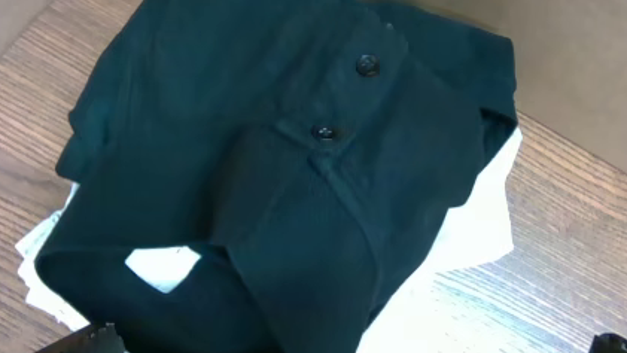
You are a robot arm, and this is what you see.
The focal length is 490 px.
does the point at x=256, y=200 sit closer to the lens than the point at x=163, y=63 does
yes
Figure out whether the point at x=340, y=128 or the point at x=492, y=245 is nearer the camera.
the point at x=340, y=128
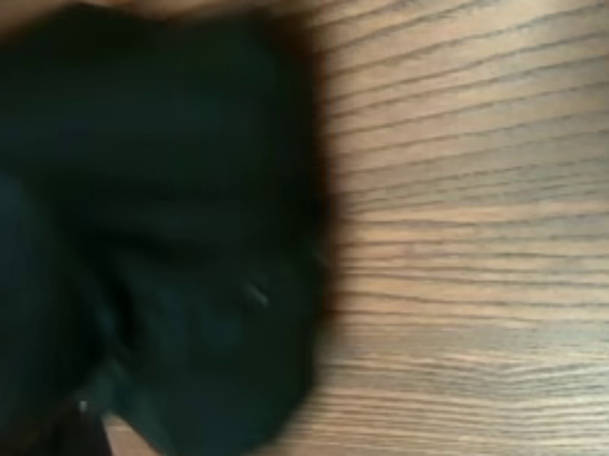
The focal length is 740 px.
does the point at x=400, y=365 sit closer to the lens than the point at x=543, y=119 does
no
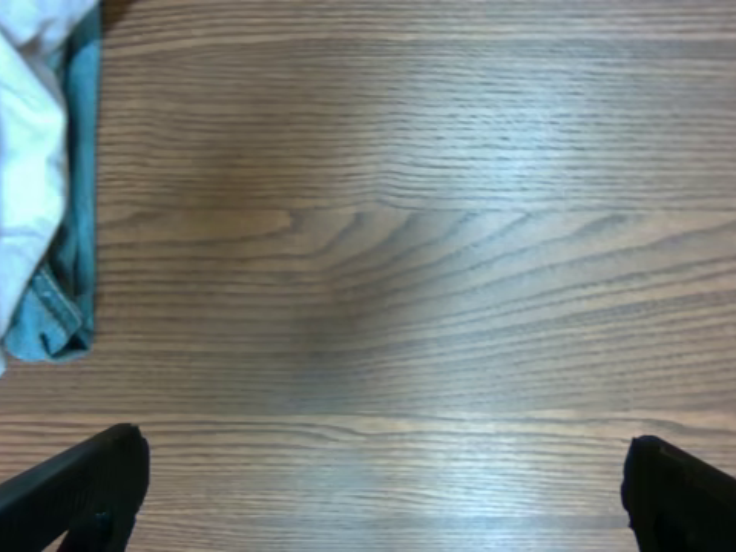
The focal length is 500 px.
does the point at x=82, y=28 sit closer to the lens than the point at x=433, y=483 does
yes
